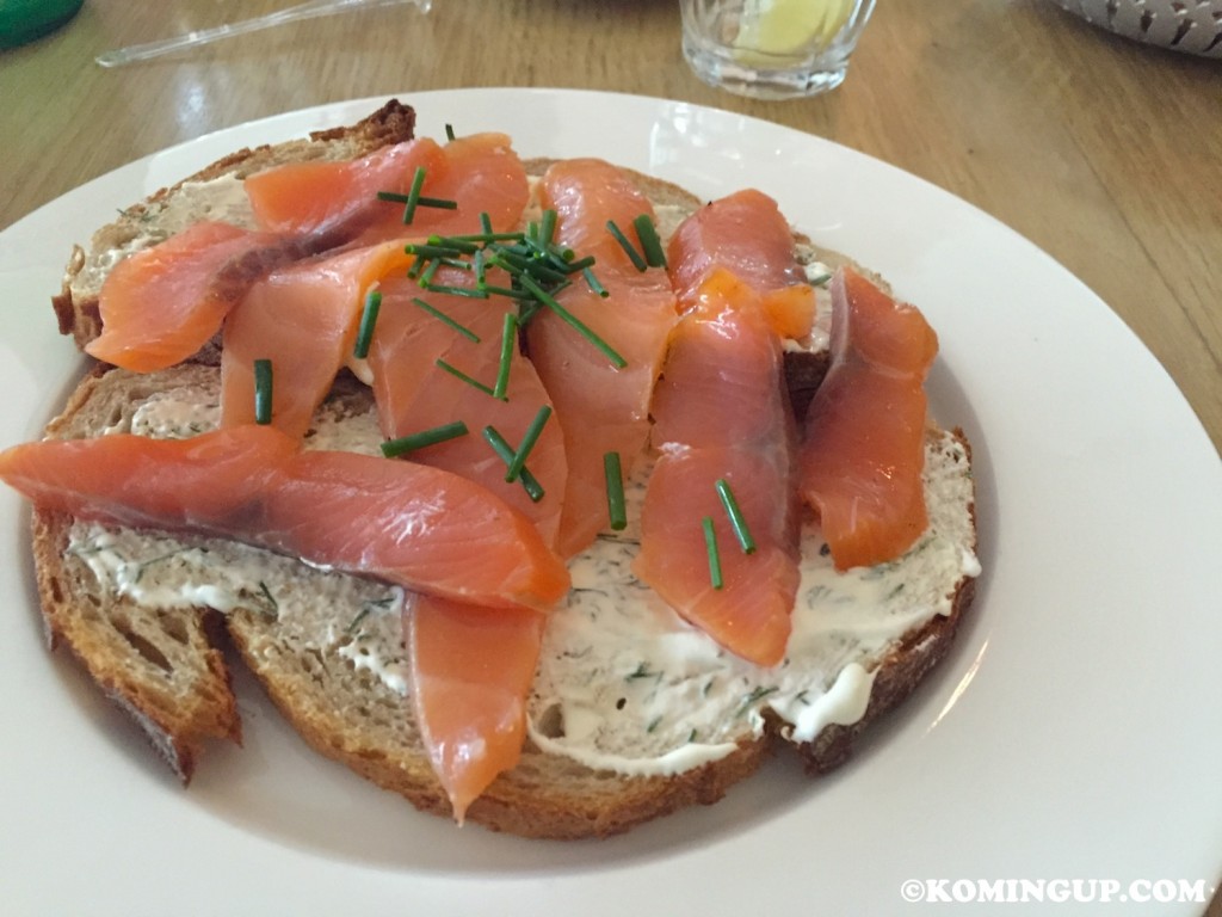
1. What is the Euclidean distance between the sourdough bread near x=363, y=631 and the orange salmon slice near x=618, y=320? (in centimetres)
8.5
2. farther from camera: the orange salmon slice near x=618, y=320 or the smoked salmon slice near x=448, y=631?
orange salmon slice
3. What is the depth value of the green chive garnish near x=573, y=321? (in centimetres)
26.3
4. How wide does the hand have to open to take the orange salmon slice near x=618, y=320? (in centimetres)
3.0
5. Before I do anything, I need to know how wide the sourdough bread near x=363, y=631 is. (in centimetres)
12.2
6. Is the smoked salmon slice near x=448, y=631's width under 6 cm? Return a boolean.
True
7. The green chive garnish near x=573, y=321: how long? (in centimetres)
2.9
